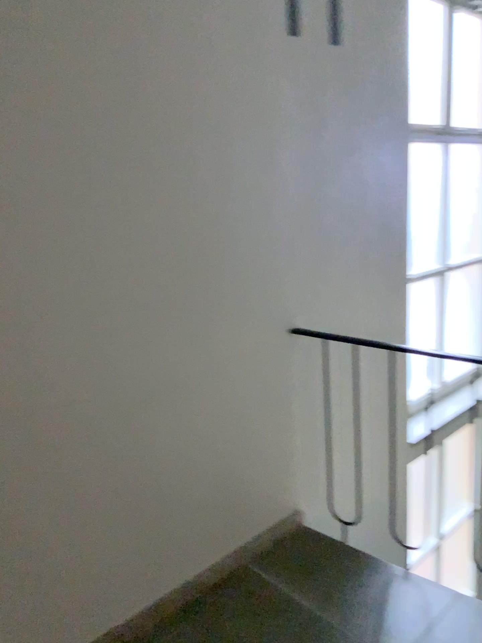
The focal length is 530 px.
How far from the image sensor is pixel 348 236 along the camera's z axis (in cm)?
248

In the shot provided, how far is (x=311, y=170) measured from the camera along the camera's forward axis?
224 centimetres

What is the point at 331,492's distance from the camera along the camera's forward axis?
2586 millimetres

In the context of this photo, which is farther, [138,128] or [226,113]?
[226,113]

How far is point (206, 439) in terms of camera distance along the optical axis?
2025mm

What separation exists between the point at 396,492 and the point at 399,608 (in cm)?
117

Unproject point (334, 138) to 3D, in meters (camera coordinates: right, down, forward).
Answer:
(0.41, -0.77, 2.32)

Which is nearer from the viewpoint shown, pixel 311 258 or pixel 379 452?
pixel 311 258

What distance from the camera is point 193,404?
6.44 feet

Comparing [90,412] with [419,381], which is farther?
[419,381]

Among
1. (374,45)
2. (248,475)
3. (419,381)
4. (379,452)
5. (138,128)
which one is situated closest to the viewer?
(138,128)

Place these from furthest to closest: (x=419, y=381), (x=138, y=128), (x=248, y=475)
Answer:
(x=419, y=381), (x=248, y=475), (x=138, y=128)

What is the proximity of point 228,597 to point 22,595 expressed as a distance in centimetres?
75

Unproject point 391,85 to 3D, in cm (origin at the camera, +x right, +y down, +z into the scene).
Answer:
(73, -110, 255)

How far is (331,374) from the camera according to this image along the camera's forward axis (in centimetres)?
253

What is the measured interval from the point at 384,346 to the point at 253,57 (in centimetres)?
156

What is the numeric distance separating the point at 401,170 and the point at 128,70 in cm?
159

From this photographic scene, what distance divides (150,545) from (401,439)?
1.67 meters

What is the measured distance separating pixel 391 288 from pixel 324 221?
687 mm

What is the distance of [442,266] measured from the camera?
11.6ft

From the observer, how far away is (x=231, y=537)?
2.18m

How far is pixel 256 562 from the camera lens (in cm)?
217

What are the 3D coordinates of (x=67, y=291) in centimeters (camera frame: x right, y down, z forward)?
(-51, -7, 157)
